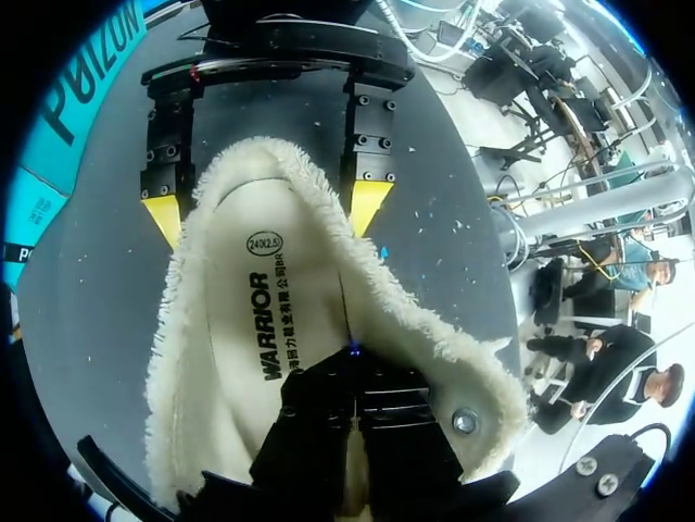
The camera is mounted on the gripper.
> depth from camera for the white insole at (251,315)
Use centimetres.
10.1 centimetres
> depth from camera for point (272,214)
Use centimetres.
9.8 centimetres
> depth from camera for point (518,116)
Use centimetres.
146.3 centimetres
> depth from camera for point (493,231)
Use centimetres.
17.4 centimetres
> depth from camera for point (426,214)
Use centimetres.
15.3 centimetres
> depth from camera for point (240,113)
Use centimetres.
12.1 centimetres
